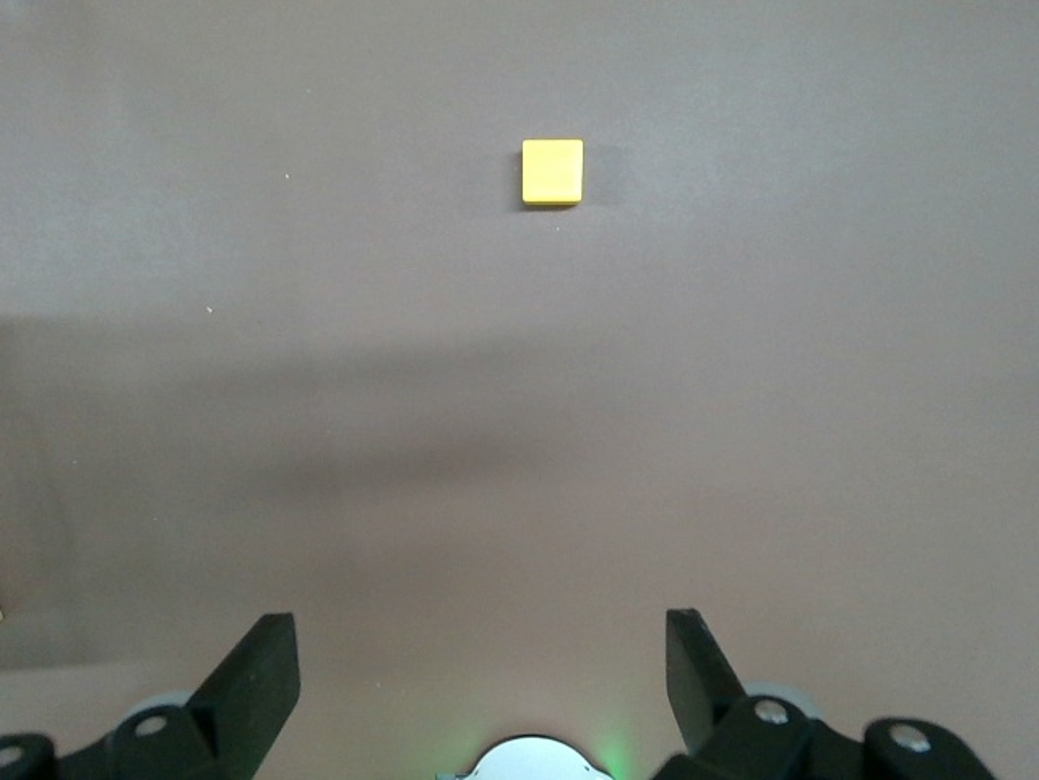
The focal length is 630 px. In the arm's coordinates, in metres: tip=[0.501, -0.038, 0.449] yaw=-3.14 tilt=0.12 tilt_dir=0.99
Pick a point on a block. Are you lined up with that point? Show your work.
Block: pixel (552, 171)
Going straight down, the gripper lands at: (539, 352)
Offset right in the picture ≈ 0.014 m
Offset up in the picture ≈ 0.162 m
Picture right, in the arm's axes = (cos(yaw), sin(yaw)) = (cos(-3.14), sin(-3.14)) = (-1.000, -0.002)
Picture up, in the arm's axes = (-sin(yaw), cos(yaw)) = (0.002, -1.000)
Move = offset right * picture right + offset up * picture up = 0.014 * (-1.000, -0.002) + 0.162 * (0.002, -1.000) = (-0.014, -0.162) m
New position = tip + move = (0.501, -0.038) + (-0.014, -0.162) = (0.487, -0.200) m
Length of the move = sqrt((-0.014)^2 + (-0.162)^2) = 0.163 m
Lined up (within 0.02 m)? 0.163 >= 0.02, so no
